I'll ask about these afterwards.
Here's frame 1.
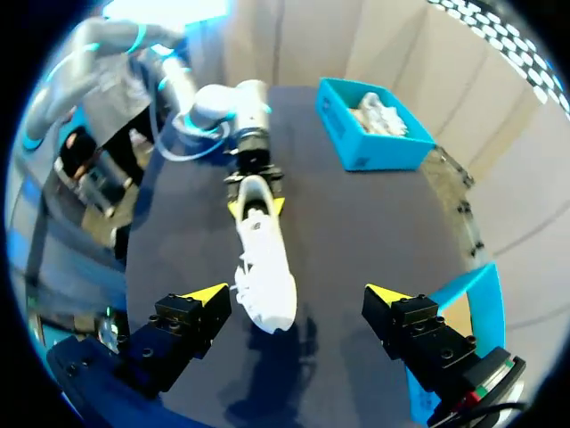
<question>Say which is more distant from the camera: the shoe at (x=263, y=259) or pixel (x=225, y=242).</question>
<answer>pixel (x=225, y=242)</answer>
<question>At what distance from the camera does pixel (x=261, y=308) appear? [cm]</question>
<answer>27.8</answer>
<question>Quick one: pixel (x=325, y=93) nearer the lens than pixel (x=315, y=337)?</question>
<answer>Nope</answer>
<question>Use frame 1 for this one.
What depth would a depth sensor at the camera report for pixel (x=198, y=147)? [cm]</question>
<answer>51.9</answer>
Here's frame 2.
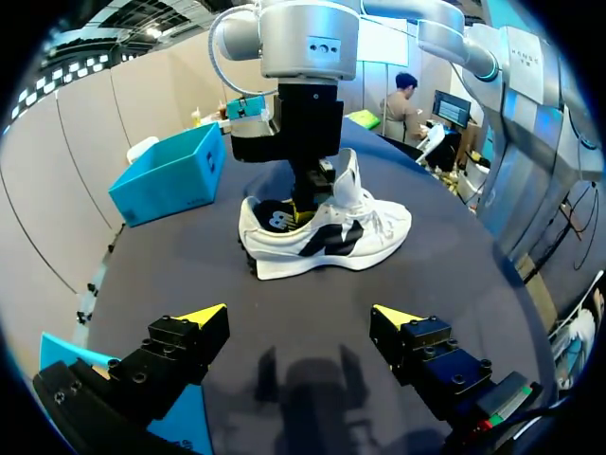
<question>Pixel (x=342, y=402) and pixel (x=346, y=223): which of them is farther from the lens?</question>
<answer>pixel (x=346, y=223)</answer>
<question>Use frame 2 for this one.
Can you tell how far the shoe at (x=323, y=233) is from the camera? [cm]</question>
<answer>26.5</answer>
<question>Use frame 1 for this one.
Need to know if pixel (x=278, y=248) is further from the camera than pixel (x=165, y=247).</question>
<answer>Nope</answer>
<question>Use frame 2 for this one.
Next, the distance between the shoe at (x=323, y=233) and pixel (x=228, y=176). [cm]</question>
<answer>42.5</answer>
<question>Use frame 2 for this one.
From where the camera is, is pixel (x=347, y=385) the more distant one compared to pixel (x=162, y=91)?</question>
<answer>Nope</answer>
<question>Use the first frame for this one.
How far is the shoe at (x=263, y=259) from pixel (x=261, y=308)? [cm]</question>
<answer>8.3</answer>
